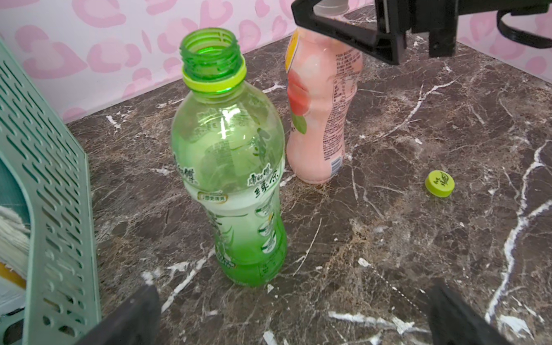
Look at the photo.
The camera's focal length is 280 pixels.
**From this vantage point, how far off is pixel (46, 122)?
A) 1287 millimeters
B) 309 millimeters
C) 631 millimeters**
B

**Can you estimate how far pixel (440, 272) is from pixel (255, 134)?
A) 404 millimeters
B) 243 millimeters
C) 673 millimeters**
B

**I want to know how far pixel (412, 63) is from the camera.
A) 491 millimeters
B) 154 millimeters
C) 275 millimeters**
A

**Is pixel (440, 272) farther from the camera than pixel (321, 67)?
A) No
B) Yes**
B

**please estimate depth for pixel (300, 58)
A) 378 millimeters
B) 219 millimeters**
B

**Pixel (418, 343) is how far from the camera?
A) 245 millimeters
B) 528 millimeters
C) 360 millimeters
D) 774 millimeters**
A

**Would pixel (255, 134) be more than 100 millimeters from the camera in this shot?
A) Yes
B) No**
A

